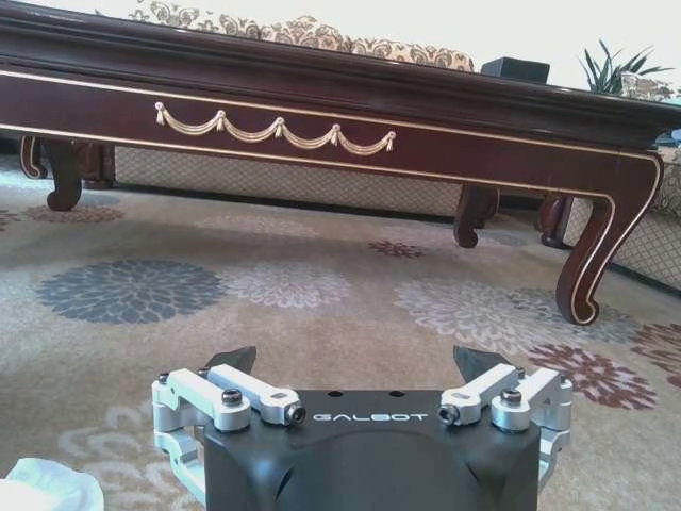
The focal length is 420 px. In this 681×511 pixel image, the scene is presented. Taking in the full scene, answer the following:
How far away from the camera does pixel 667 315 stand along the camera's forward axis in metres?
1.143

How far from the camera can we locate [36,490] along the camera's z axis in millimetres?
356

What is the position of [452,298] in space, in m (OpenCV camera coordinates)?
(0.302, 0.104, 1.070)

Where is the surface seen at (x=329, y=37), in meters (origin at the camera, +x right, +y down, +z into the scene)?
(-0.033, -1.277, 2.400)

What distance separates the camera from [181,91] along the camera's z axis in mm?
755

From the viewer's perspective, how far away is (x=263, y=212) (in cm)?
183.7

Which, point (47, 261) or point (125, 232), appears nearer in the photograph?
point (47, 261)

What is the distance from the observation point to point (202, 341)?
0.719 metres

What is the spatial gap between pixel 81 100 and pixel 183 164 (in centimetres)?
116.1

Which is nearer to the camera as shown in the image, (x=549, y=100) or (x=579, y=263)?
(x=549, y=100)

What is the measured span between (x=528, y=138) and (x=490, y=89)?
14.2cm

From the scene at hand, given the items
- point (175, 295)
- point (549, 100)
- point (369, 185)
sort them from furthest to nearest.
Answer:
point (369, 185) > point (175, 295) > point (549, 100)

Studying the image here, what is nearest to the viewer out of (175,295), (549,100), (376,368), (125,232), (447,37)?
(376,368)

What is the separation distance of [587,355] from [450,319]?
0.916 ft

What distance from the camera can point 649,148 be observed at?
2.908ft

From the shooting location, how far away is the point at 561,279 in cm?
101.2

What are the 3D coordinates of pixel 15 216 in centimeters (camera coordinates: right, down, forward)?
(-101.2, -13.1, 130.8)

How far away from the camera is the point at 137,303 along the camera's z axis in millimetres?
829

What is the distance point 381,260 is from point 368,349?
606 millimetres

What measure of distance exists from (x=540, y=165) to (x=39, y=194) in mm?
1781

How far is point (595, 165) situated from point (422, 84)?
1.391ft

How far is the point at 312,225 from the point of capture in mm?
1715

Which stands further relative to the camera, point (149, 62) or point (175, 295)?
point (175, 295)
